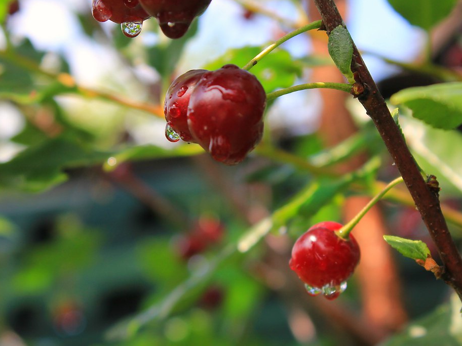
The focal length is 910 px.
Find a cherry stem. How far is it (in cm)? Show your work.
Location: (282, 41)
Edges: (242, 66), (319, 20)
Size in the image = √((319 - 242)² + (66 - 20)²) = 90 px
Real size ≈ 1.7 cm
Depth = focal length × real size / size in the image = 910 × 1.7 / 90 = 17.2 cm
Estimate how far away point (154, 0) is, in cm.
16.8
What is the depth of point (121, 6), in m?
0.186
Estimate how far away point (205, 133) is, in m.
0.173
